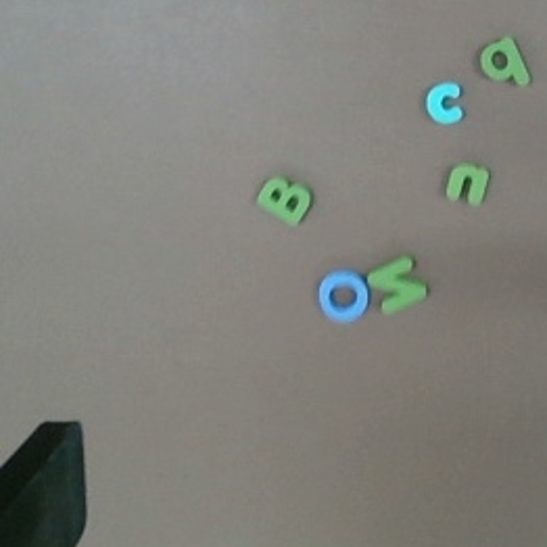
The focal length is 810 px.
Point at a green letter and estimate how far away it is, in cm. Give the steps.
Pixel: (280, 197)
Endpoints: (266, 186), (308, 212)
Size in pixels = √((308 - 266)² + (212 - 186)²) = 49 px
Real size ≈ 3.3 cm
Depth = focal length · real size / size in pixels = 810 · 3.3 / 49 = 54.6 cm
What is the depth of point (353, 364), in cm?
54.6
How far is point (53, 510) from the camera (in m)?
0.136
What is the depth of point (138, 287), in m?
0.542
